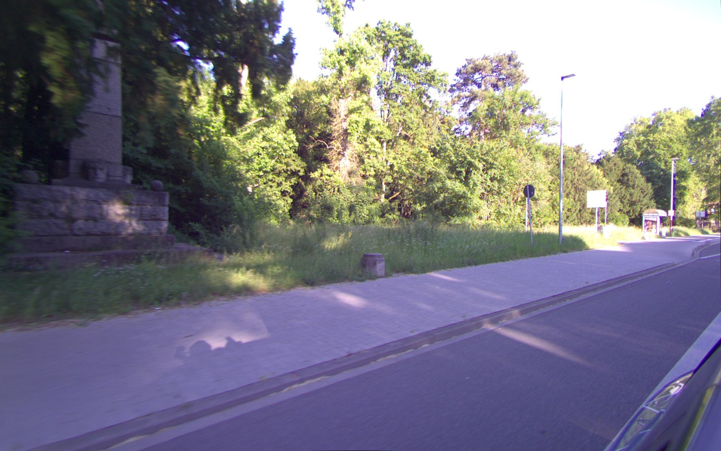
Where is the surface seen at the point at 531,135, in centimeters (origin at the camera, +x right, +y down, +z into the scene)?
(1929, -904, 4088)

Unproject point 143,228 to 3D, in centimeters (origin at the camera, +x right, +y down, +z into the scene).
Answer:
(-515, 17, 906)

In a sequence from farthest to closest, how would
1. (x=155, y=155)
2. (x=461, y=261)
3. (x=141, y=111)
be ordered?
(x=155, y=155) → (x=461, y=261) → (x=141, y=111)

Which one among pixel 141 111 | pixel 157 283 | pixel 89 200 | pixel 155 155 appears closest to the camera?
pixel 141 111

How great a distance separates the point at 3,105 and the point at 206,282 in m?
12.2

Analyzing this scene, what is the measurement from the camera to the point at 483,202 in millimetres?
30751

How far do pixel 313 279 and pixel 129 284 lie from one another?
323cm

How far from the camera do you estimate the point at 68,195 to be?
862cm

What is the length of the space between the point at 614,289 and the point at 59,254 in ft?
40.1

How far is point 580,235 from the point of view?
20645 millimetres

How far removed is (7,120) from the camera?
424 inches

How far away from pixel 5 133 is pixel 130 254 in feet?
18.7

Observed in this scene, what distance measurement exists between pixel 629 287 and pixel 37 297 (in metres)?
11.4

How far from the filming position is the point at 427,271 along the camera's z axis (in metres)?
10.1

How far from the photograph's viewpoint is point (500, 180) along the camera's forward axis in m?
34.1

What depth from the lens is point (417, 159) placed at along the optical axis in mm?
43008

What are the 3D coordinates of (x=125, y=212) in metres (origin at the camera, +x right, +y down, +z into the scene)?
(-5.76, -0.22, 9.33)

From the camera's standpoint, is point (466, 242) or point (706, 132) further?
point (706, 132)

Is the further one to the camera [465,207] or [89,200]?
[465,207]

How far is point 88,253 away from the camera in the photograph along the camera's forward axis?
26.8 ft

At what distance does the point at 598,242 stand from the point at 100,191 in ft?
78.5

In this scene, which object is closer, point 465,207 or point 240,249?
point 240,249

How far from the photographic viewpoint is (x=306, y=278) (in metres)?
7.60
